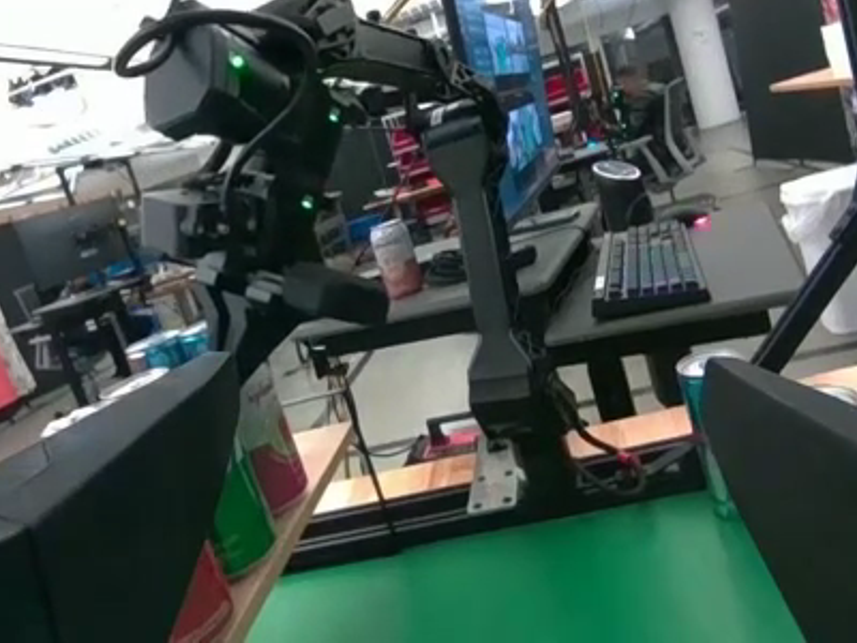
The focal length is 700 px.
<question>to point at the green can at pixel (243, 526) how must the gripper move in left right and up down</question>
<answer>left 11.9 centimetres / down 25.9 centimetres</answer>
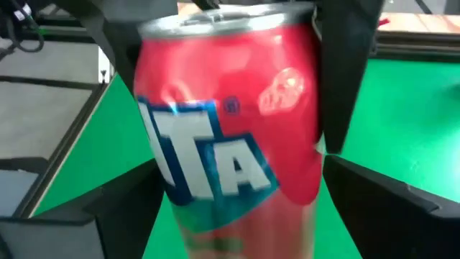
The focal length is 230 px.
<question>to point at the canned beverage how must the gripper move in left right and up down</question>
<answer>left 1.1 centimetres / up 4.6 centimetres</answer>
